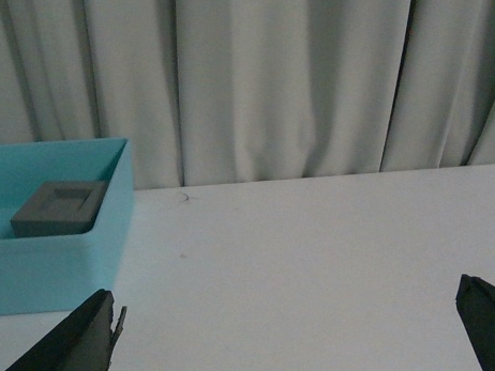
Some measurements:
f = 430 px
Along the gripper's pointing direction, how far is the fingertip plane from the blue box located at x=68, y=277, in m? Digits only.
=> 0.256
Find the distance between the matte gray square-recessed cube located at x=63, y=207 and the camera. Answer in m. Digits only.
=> 0.490
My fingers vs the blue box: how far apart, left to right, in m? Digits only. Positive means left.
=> 0.177
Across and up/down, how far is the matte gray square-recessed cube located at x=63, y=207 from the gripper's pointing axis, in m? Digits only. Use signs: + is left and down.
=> 0.205, 0.186
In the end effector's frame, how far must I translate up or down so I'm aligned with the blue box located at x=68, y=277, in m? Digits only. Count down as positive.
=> 0.216
